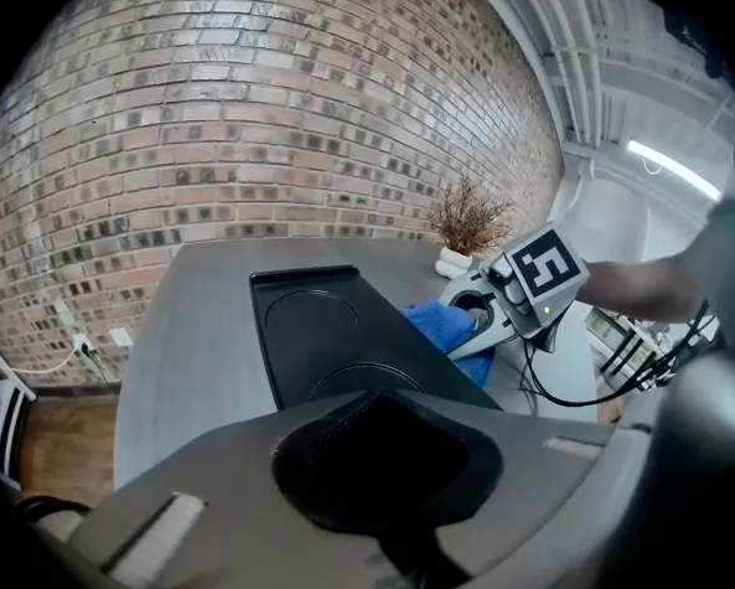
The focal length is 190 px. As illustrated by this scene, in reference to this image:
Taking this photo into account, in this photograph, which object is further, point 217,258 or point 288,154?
point 288,154

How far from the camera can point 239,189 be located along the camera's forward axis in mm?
467

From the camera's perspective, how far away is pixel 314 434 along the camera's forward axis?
0.197 ft

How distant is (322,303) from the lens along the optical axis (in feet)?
0.562

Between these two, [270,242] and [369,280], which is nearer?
[369,280]

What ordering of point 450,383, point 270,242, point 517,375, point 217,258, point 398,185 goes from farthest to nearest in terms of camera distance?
point 398,185 → point 270,242 → point 217,258 → point 517,375 → point 450,383

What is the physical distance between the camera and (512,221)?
1470 mm

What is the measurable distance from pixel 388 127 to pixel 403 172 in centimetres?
20.0

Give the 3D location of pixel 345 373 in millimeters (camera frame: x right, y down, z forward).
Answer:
(-16, 56, 125)

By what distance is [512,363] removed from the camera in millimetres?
260

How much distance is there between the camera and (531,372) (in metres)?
0.243

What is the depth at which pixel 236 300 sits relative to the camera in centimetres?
25.8

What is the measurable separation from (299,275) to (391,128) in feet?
2.406

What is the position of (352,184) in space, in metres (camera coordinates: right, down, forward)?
(-0.058, -0.415, 0.640)

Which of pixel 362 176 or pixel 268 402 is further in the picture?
pixel 362 176

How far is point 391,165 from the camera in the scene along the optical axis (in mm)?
664

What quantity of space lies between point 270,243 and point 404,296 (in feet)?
1.228

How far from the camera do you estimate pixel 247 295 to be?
274 mm

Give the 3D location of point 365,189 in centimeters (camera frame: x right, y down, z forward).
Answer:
(-1.1, -41.5, 67.5)

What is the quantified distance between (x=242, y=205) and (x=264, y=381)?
0.575 m

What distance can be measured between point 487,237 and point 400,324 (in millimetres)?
402

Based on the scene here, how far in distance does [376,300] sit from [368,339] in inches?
2.67

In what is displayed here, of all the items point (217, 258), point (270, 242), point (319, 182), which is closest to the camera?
point (217, 258)
